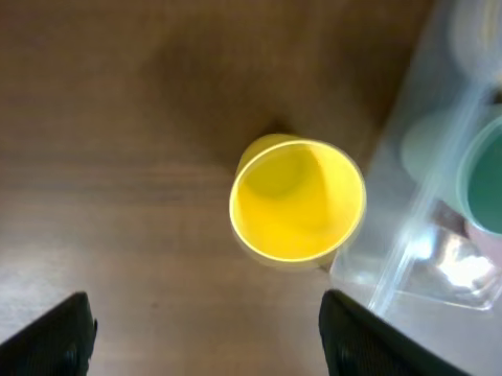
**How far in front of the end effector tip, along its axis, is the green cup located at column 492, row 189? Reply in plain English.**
For the fingertips to be even with the green cup located at column 492, row 189, the arm must advance 0.11 metres.

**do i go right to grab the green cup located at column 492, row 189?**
Yes.

